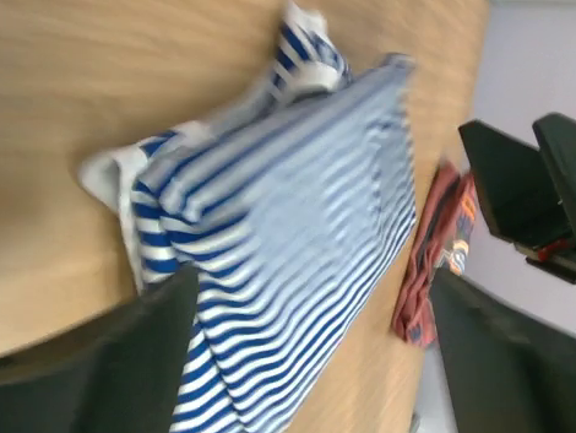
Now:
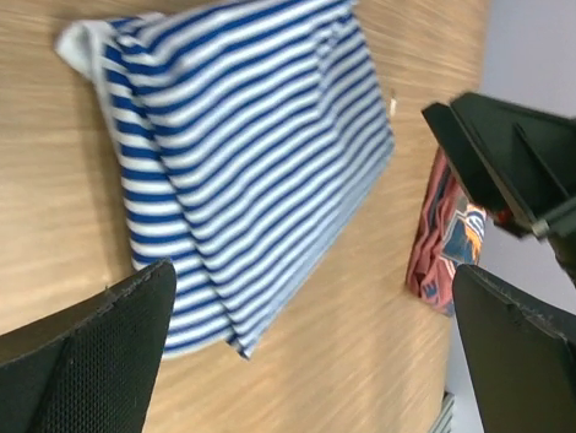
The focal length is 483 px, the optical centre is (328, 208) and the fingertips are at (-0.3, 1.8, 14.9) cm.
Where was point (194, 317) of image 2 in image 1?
out of view
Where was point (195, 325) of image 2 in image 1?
out of view
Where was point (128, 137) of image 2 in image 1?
[154, 275]
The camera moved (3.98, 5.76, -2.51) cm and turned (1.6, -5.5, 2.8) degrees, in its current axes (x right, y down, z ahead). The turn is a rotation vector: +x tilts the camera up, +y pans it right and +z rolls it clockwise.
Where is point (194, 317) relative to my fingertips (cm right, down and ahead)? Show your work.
Same point in image 1: out of view, so can't triangulate
Depth by eye ≈ 24.5 cm
Right of the camera = (x − centre x) × depth / focal length = (194 − 328) × 24.5 / 483 = -6.8 cm
Down from the camera = (y − centre y) × depth / focal length = (317 − 208) × 24.5 / 483 = 5.5 cm
From the fingertips = (right, down, depth) − fingertips = (-6.8, 5.5, 24.5) − (-0.3, 1.8, 14.9) = (-6.5, 3.7, 9.6) cm
Is that point where the fingertips would close? no
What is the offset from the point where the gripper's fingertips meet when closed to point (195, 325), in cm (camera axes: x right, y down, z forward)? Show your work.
Same point in image 1: out of view, so can't triangulate
Depth by eye ≈ 24.7 cm
Right of the camera = (x − centre x) × depth / focal length = (195 − 328) × 24.7 / 483 = -6.8 cm
Down from the camera = (y − centre y) × depth / focal length = (325 − 208) × 24.7 / 483 = 6.0 cm
From the fingertips = (right, down, depth) − fingertips = (-6.8, 6.0, 24.7) − (-0.3, 1.8, 14.9) = (-6.5, 4.2, 9.8) cm
Is that point where the fingertips would close? no
